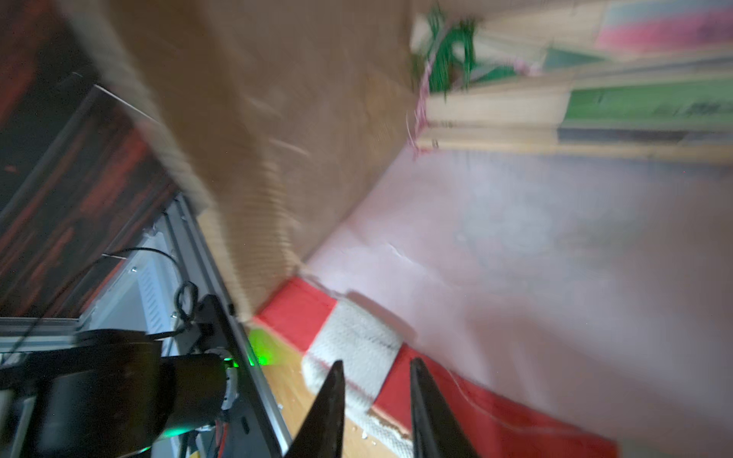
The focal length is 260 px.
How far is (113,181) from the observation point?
1.278 ft

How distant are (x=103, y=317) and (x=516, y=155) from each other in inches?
25.16

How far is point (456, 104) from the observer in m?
0.196

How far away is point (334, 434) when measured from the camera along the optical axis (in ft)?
0.233

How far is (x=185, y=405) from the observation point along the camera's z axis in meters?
0.222

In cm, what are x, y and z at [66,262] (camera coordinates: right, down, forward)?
(-48.7, 5.1, 41.4)

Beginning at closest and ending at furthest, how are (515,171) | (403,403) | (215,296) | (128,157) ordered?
(403,403) < (515,171) < (215,296) < (128,157)

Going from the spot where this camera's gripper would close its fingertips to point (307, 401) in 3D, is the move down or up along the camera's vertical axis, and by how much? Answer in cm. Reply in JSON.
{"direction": "down", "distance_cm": 9.9}

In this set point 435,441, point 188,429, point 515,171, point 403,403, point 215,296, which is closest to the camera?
point 435,441

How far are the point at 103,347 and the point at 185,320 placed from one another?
14.3 cm

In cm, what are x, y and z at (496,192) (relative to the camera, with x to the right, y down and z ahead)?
(9.8, -2.5, 19.5)

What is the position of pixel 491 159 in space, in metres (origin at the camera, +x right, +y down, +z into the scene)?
(0.098, -0.051, 0.204)

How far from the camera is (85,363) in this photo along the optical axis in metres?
0.166

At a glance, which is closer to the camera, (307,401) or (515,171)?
(515,171)

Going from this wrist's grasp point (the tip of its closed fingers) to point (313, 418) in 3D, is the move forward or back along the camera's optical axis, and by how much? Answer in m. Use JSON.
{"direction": "back", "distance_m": 0.028}

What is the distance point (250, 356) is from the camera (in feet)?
0.906

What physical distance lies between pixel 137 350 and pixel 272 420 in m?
0.129

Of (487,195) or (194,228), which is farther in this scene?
(194,228)

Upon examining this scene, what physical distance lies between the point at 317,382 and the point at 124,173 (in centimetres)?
44.4

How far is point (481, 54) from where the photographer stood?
0.599 ft

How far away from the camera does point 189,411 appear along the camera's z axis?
225 mm

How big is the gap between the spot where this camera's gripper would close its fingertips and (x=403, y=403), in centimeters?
7.9

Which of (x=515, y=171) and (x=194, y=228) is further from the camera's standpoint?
(x=194, y=228)

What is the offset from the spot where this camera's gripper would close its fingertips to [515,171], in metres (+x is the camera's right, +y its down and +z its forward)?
(0.111, -0.090, 0.099)

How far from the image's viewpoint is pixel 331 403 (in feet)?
0.237
